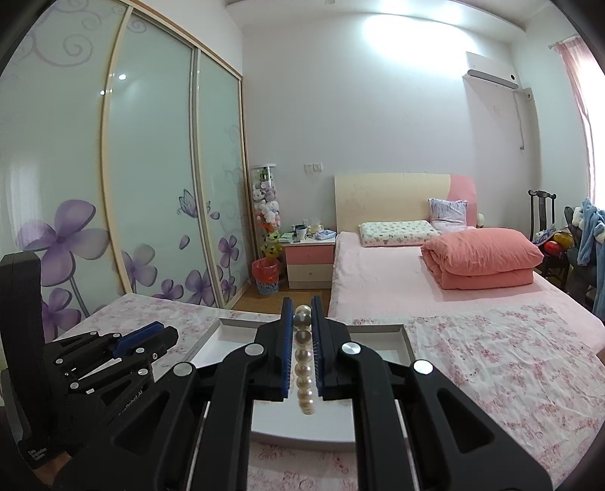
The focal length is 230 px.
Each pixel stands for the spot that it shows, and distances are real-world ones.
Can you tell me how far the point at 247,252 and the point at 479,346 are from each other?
2210mm

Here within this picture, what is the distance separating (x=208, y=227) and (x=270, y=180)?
2.601ft

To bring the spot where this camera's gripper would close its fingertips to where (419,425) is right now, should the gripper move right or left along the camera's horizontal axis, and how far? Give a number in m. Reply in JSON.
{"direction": "right", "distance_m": 0.033}

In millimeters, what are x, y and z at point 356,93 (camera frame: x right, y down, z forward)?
(533, -1508, 1912)

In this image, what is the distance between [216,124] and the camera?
1699 mm

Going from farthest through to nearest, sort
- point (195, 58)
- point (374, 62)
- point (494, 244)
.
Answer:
point (374, 62) → point (195, 58) → point (494, 244)

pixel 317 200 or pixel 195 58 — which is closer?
pixel 195 58

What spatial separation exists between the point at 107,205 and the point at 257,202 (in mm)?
1517

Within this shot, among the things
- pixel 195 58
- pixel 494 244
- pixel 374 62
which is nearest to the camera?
pixel 494 244

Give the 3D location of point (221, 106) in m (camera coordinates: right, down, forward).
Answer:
(-0.727, -1.242, 1.734)

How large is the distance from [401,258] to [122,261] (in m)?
1.654

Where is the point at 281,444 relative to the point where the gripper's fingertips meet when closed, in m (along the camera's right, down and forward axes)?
(-0.023, 0.175, 0.050)

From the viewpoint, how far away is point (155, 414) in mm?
46

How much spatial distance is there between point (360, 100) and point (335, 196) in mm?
1023

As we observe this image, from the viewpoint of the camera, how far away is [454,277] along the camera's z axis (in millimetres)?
1004

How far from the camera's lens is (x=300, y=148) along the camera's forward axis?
7.121 feet

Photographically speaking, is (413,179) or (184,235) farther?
(413,179)

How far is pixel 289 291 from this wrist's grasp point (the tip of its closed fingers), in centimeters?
204.9

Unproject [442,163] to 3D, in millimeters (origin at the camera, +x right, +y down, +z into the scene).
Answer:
(1409, -822, 1933)

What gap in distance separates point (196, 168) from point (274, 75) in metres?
1.434

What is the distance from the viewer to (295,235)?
2.191 meters

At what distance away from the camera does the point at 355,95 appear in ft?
6.302

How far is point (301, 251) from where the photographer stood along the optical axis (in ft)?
6.785

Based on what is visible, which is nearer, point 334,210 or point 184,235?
point 184,235

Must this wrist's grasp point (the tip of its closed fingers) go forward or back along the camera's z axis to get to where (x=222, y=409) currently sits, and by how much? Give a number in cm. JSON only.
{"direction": "back", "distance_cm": 8.1}

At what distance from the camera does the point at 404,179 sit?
2006 mm

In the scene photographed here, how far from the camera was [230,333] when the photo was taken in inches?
15.40
